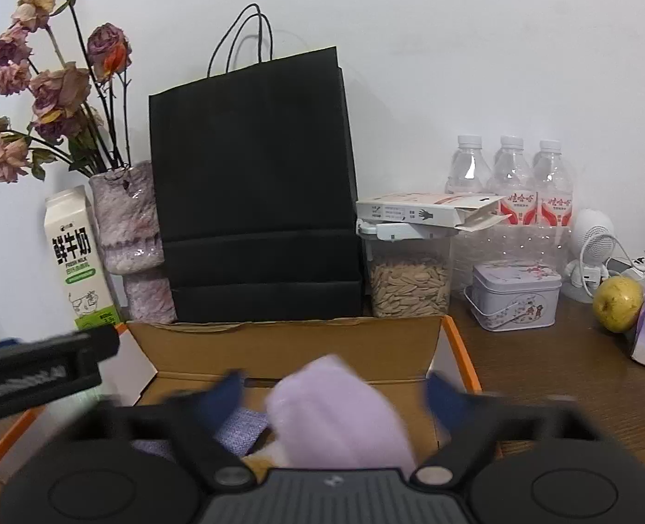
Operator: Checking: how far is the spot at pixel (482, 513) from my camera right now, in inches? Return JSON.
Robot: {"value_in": 1.5}
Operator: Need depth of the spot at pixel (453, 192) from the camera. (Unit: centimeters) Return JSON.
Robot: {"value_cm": 42.5}
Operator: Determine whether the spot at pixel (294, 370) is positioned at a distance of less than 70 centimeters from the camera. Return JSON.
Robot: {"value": true}
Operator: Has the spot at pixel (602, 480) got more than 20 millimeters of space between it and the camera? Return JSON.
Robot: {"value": true}
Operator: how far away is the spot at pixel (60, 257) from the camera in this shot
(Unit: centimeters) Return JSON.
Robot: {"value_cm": 39.2}
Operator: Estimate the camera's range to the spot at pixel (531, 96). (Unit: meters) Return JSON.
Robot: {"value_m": 0.387}
